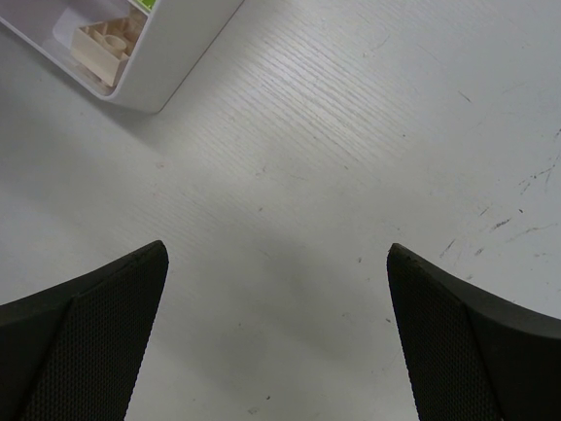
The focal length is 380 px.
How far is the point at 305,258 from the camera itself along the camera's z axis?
0.925ft

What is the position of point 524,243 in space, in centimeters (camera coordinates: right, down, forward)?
(18.4, 2.5, 28.0)

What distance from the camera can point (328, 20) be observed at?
10.42 inches

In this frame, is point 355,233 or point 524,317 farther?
point 355,233

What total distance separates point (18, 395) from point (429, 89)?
27.9 cm

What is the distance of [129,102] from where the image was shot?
216 mm

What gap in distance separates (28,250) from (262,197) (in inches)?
6.94

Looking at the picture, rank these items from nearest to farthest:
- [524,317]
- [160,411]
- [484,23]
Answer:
[524,317], [484,23], [160,411]

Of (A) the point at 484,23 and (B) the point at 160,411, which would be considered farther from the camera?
(B) the point at 160,411

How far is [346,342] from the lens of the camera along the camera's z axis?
289 millimetres

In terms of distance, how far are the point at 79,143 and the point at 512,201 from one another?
0.32 metres

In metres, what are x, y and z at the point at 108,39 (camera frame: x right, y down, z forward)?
(-0.105, -0.105, 0.234)

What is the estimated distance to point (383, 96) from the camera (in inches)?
10.62

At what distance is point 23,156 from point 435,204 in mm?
300

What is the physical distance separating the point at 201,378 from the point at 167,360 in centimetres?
3.0

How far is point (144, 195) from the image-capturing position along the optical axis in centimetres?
27.8

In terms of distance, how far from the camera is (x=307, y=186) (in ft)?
0.91

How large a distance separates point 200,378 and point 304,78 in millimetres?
237

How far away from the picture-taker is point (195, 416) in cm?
29.6

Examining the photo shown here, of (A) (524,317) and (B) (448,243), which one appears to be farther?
(B) (448,243)

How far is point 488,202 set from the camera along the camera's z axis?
27.7 cm

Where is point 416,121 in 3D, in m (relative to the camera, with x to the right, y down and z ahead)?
(0.098, -0.065, 0.271)

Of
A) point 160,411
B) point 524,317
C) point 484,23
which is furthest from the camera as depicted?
point 160,411
